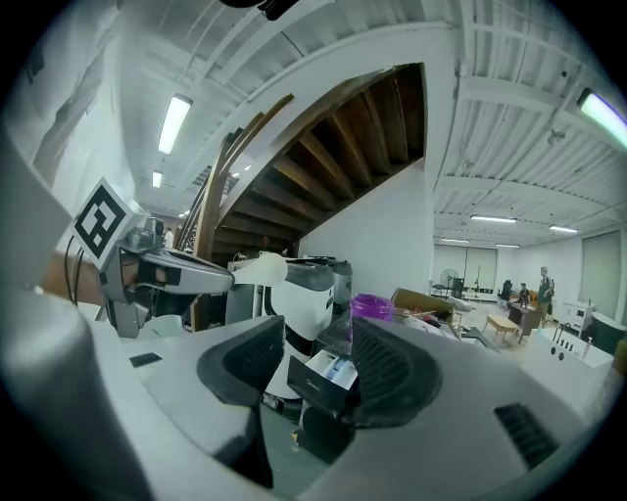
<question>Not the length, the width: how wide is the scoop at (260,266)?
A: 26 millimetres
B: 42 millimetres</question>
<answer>B</answer>
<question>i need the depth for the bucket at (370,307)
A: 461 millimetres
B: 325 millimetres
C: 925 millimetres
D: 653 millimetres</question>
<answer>A</answer>
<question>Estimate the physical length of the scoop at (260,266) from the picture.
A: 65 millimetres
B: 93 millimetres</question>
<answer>A</answer>
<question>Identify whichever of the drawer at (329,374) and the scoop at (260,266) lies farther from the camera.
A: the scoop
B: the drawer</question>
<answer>B</answer>
